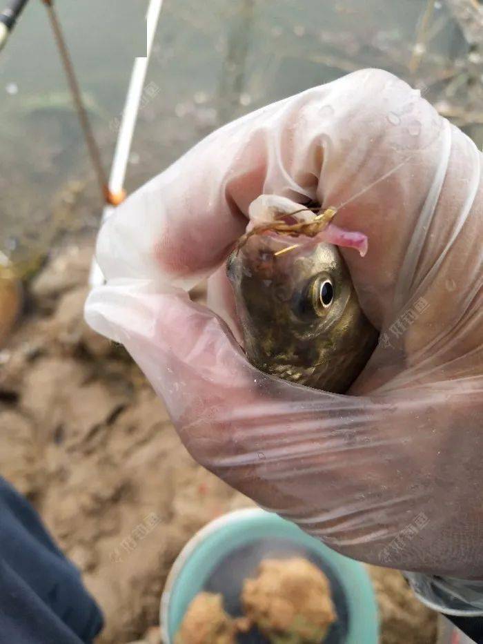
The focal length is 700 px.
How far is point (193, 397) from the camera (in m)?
0.241
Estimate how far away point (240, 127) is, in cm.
24.6
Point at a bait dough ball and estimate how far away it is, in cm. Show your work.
Position in the image: (289, 601)
Opposite edges: (256, 577), (328, 629)
Size in the image = √((328 − 256)² + (629 − 577)²) = 89 px
True size ≈ 4.8 cm
Distance from the camera = focal length × true size / size in the image = 700 × 4.8 / 89 = 37.8 cm
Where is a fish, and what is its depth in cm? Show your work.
Position in the image: (299, 311)
Opposite edges: (248, 237), (349, 387)
Size in the image = √((349 − 248)² + (387 − 237)²) = 181 px
True size ≈ 5.4 cm
Distance from the camera = focal length × true size / size in the image = 700 × 5.4 / 181 = 20.9 cm
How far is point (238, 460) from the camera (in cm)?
23.4
